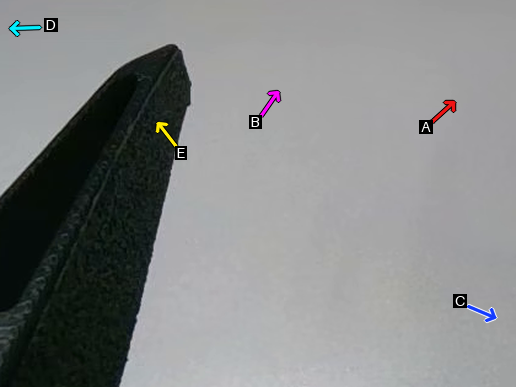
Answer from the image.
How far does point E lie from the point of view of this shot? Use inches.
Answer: 4.6
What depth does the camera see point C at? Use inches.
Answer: 11.6
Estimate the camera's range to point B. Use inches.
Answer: 15.9
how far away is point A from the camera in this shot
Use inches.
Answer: 14.3
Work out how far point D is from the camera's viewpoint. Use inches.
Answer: 20.2
